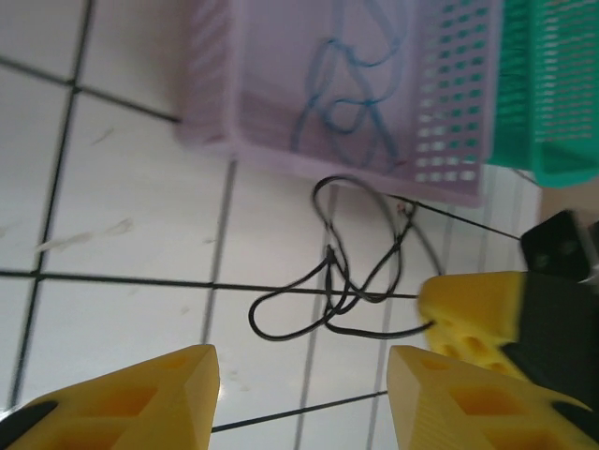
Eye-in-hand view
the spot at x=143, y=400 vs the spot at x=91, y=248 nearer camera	spot at x=143, y=400
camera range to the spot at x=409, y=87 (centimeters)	37.2
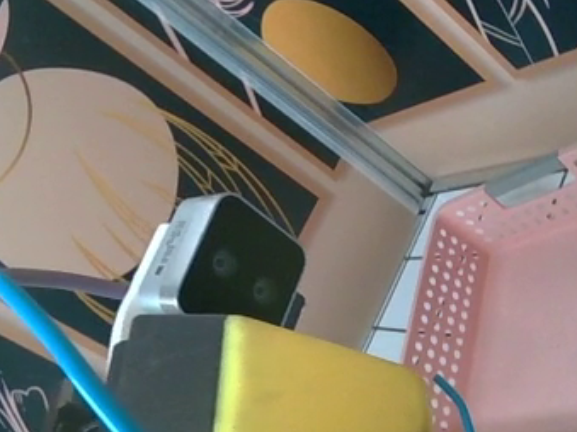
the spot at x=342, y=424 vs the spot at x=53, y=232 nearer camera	spot at x=342, y=424
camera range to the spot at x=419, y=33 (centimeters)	71.1
